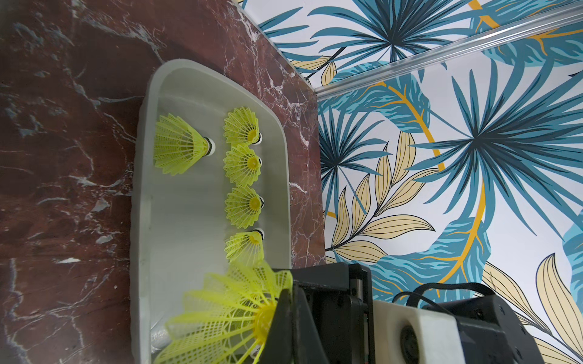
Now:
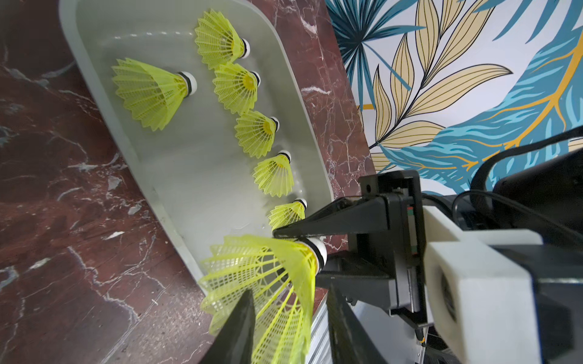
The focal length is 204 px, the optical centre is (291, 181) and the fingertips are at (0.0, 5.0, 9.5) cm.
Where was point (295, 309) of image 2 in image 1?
out of view
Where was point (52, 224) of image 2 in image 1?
[13, 227]
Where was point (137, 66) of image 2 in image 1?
[181, 124]
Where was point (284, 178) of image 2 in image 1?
[252, 254]
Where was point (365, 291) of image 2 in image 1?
out of view
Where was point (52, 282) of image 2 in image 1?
out of view
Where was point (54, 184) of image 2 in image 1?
[45, 187]
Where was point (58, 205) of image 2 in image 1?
[34, 209]
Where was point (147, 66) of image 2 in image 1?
[190, 127]
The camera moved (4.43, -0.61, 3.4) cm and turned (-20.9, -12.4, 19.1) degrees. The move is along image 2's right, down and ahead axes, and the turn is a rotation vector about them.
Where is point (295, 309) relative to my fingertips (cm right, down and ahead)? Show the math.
In image 1: out of view, so can't triangulate
Estimated depth ≈ 12.4 cm
Right of the camera ≈ 0.3 cm
Down from the camera ≈ 7.3 cm
Offset = (right, down, depth) - fingertips = (0.3, 7.3, 12.4) - (0.0, 5.0, 9.5) = (0.3, 2.3, 2.9) cm
If I closed now, would that point be between the fingertips? no
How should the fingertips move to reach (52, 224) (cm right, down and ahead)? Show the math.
In image 1: (13, 227)
Lens distortion: small
Without the rotation = (13, 227) rotated by (20.9, 12.4, -19.1) degrees = (135, 211)
Parallax in x = 135 - 52 = 83 px
Pixels from centre = 135 - 291 = -156 px
Depth = (focal length × move right - pixels from centre × move ahead) / parallax = (204 × 4.43 - (-156) × 3.4) / 83 = (903.72 - (-530.4)) / 83 = 1434.12 / 83 = 17.3 cm
Right of the camera ≈ -20.3 cm
Down from the camera ≈ 3.4 cm
Offset = (right, down, depth) - fingertips = (-20.3, 3.4, 17.3) - (0.0, 5.0, 9.5) = (-20.3, -1.6, 7.8) cm
If I closed now, would that point be between the fingertips? no
